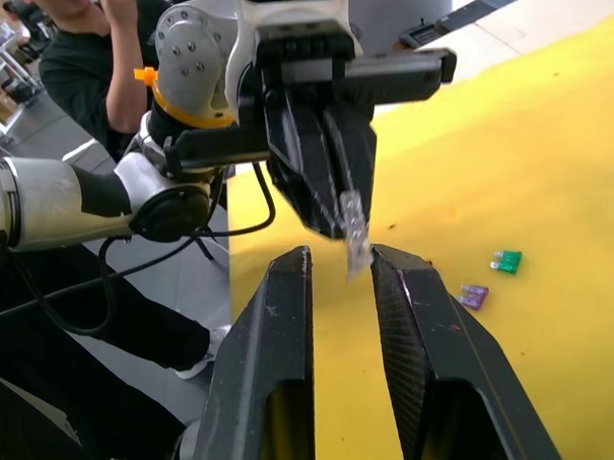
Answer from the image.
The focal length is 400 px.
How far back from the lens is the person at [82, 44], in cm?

95.1 centimeters

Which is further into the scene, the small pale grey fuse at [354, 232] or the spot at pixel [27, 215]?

The spot at pixel [27, 215]

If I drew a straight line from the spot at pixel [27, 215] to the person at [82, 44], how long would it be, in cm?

90.8 centimeters

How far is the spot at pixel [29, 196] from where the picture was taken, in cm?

25.5 centimeters

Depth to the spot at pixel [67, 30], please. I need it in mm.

945 millimeters

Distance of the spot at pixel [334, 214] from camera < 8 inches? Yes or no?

Yes

